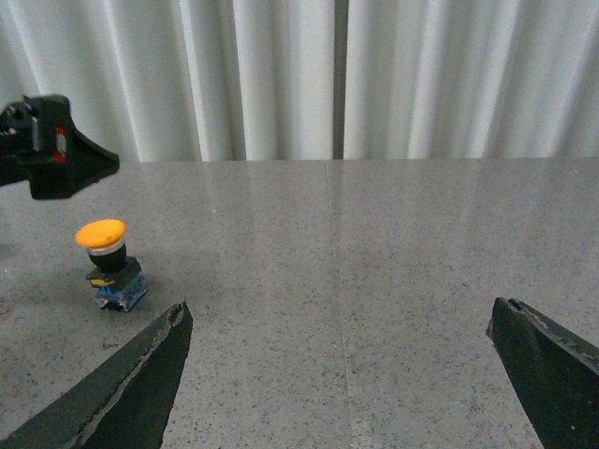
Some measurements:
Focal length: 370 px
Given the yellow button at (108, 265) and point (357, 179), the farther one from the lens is point (357, 179).
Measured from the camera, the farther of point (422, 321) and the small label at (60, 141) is point (422, 321).
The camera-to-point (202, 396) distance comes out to 26 centimetres.
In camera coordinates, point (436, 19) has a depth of 57 centimetres.
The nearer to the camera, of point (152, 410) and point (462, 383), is point (152, 410).
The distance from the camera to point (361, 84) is 62 centimetres.
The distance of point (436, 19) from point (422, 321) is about 49 centimetres.
